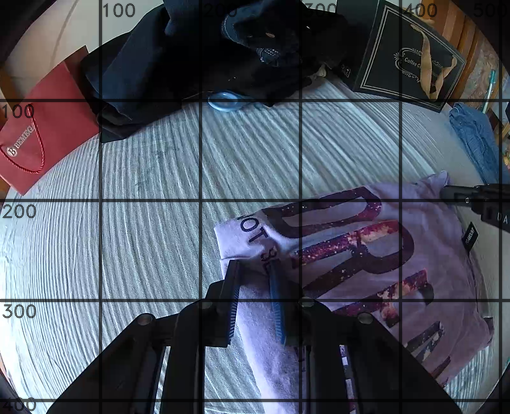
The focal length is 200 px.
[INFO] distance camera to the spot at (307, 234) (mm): 118
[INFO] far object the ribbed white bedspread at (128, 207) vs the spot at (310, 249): ribbed white bedspread at (128, 207)
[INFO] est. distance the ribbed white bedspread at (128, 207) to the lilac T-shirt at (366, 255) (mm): 196
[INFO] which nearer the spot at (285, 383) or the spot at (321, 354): spot at (321, 354)
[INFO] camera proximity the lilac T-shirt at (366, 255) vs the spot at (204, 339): spot at (204, 339)
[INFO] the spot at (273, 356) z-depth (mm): 88
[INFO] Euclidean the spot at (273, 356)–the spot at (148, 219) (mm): 138
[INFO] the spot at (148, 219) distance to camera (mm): 149
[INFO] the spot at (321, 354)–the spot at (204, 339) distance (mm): 43
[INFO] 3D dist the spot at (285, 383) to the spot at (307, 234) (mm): 91
